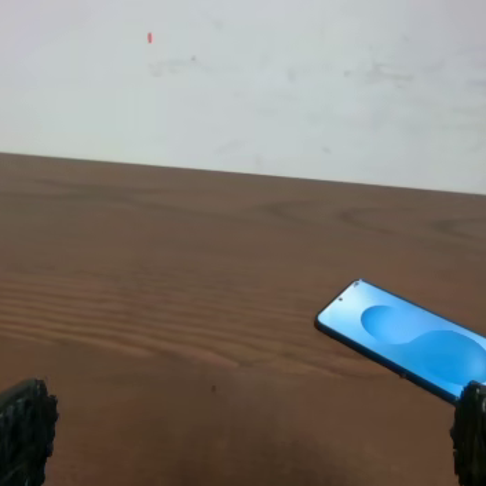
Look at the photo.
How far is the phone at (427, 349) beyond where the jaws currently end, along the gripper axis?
Approximately 7.7in
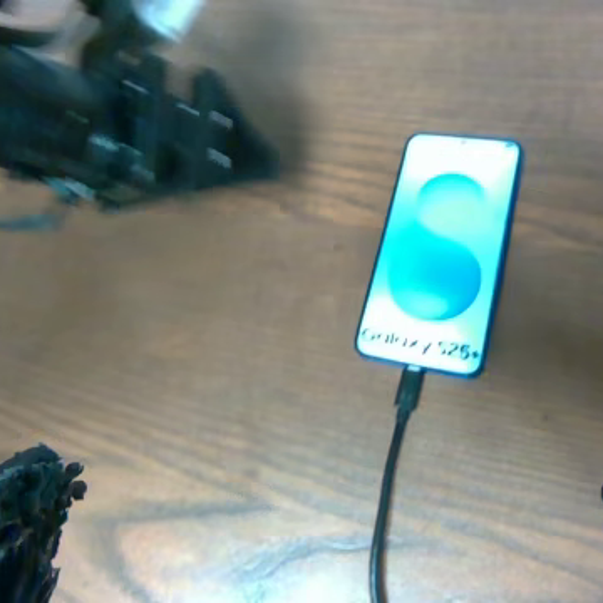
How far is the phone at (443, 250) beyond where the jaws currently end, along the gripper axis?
Approximately 9.7in
